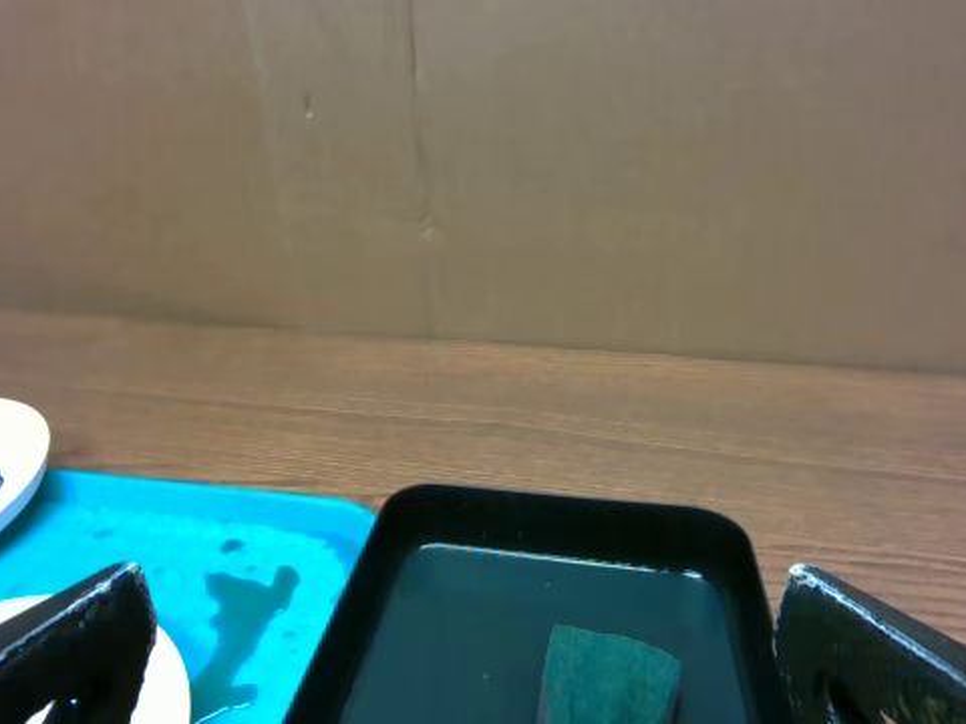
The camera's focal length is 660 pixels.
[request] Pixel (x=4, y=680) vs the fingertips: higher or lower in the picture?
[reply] Pixel (x=4, y=680) is lower in the picture.
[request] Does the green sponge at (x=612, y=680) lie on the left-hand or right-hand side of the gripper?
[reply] Right, I think.
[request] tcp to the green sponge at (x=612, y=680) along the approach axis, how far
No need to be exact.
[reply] The green sponge at (x=612, y=680) is 0.11 m ahead.
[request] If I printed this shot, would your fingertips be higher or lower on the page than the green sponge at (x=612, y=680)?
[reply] The fingertips are higher in the shot.
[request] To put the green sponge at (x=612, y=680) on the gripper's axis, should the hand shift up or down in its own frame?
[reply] The gripper should go down.
